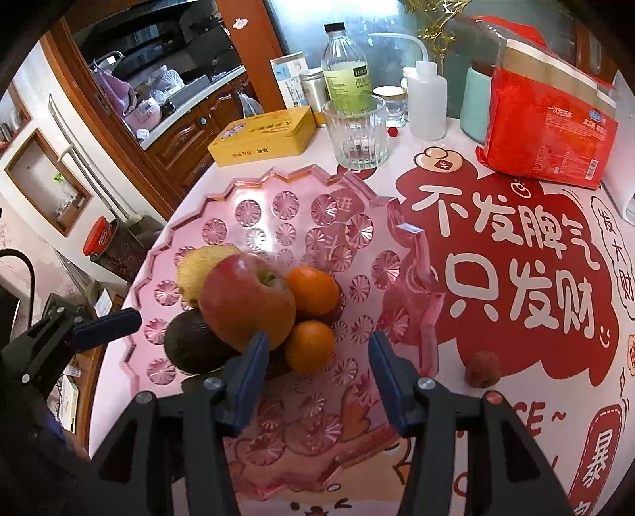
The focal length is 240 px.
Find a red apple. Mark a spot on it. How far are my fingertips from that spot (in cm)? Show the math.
Where the fingertips would meet: at (320, 340), depth ≈ 12.9 cm
Red apple: at (245, 298), depth ≈ 13.3 cm
Ahead = object depth − fingertip depth = 13.3 − 12.9 = 0.4 cm
Right of the fingertips ≈ -4.2 cm
Down from the fingertips ≈ -2.3 cm
Straight-line distance = √(ahead² + right² + down²) = √(0.4² + (-4.2)² + (-2.3)²) = 4.8 cm
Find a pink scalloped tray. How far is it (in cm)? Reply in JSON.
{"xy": [320, 423], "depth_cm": 13.5}
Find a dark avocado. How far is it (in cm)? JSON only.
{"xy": [193, 346], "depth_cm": 16.5}
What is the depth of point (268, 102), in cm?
43.2
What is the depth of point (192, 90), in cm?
96.0
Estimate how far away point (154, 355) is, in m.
0.18
